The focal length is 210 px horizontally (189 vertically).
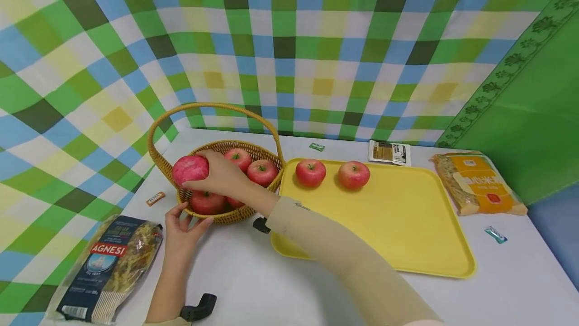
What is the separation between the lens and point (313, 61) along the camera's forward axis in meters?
0.527

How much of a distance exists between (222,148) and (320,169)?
0.910ft

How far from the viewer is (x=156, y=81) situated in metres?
0.574

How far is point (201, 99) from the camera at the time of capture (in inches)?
26.50

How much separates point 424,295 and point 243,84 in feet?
2.307

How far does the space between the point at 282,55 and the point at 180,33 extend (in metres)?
0.252

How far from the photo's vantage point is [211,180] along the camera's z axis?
0.393 metres

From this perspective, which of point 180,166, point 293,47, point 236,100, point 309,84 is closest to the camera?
point 180,166

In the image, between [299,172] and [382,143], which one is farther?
[382,143]

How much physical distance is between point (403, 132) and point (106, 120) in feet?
2.650

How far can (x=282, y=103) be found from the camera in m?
0.646

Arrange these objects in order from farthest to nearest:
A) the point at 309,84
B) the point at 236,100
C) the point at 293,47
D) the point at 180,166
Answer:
the point at 236,100 → the point at 309,84 → the point at 293,47 → the point at 180,166

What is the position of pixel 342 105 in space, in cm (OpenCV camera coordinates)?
(16.6, -18.7, 61.7)

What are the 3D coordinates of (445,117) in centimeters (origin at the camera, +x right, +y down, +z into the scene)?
(46.2, -14.7, 61.2)

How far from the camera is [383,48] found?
469 mm

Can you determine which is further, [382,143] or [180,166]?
[382,143]

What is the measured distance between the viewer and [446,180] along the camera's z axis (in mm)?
586

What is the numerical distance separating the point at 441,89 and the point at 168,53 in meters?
0.704

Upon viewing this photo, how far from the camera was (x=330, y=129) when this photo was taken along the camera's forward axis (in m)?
0.702

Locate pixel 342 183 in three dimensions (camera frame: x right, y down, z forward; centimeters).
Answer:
(14.6, 5.5, 54.8)

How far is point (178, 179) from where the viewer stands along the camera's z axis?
1.358 ft

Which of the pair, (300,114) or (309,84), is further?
(300,114)

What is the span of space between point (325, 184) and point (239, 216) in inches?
9.81
